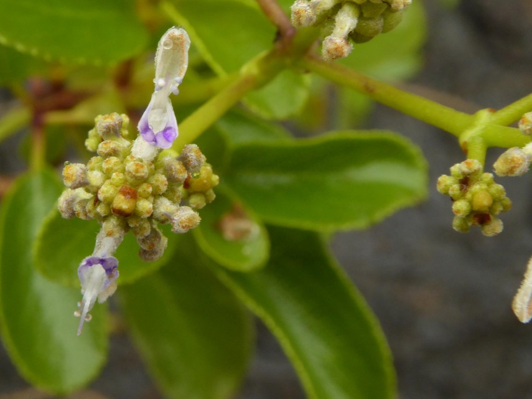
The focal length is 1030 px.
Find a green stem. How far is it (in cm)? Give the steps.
Position in the image: (391, 96)
Opposite edges: (300, 60), (467, 126)
Size in the image = sqrt((467 - 300)**2 + (126 - 60)**2) = 180 px
Actual size ~ 1.2 cm
Distance from the camera = focal length * actual size / size in the image = 1030 * 1.2 / 180 = 6.9 cm
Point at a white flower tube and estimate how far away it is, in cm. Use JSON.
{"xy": [160, 101], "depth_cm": 6.7}
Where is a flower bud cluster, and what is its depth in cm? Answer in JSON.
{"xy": [136, 188], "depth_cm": 6.6}
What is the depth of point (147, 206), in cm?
6.5
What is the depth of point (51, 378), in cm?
10.0
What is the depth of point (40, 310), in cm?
10.2
